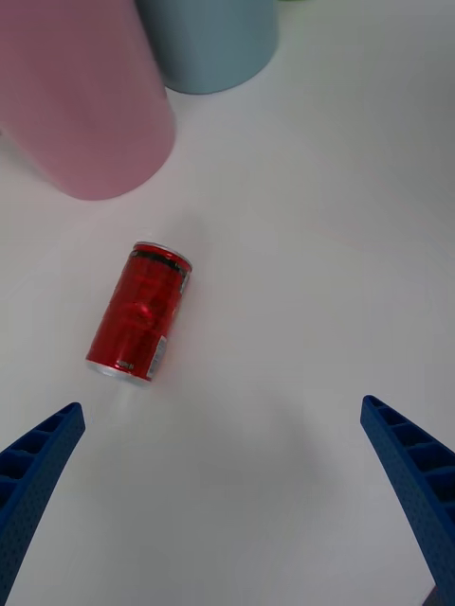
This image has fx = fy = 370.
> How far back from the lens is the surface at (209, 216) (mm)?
That's 347 mm.
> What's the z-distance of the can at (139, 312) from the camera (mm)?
Close to 279 mm.
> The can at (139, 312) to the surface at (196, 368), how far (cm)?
My estimate is 6.3 cm.
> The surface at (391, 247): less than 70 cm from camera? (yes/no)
yes
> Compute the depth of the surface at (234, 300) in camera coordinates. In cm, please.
The depth is 30.9 cm.
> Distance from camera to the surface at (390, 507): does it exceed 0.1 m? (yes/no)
yes
